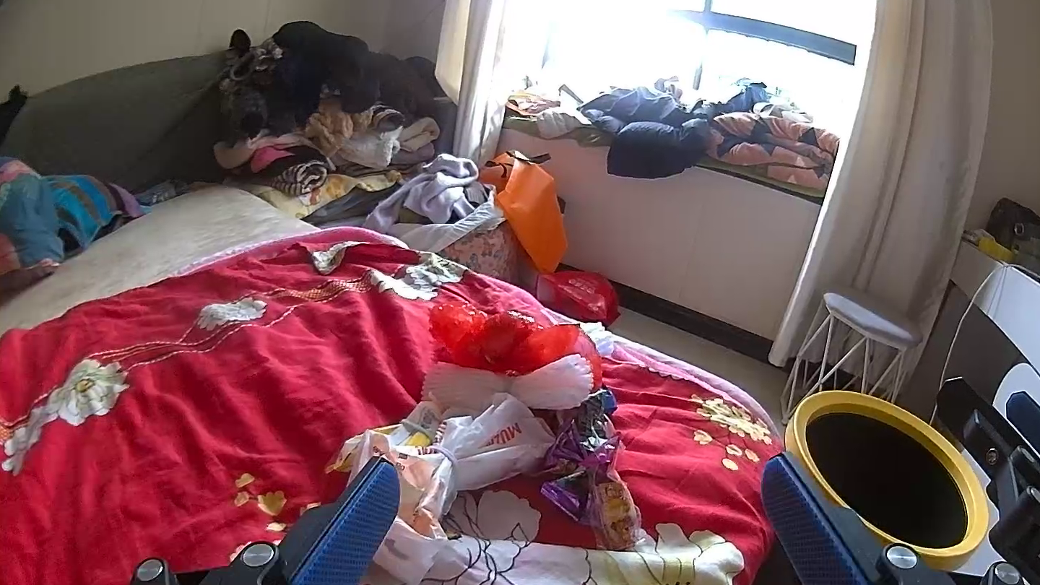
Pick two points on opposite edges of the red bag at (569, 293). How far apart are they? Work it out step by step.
Real span ≈ 32.2 cm
Edges: (535, 288), (617, 302)
Span in the image = sqrt((617 - 535)^2 + (302 - 288)^2) = 83 px
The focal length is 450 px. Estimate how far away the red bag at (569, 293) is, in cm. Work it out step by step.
Depth = focal length * real span / span in the image = 450 * 32.2 / 83 = 174.6 cm
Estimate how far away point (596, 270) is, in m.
1.861
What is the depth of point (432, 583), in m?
0.220
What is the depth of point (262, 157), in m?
1.241
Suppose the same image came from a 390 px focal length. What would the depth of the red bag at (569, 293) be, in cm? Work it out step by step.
Depth = focal length * real span / span in the image = 390 * 32.2 / 83 = 151.3 cm
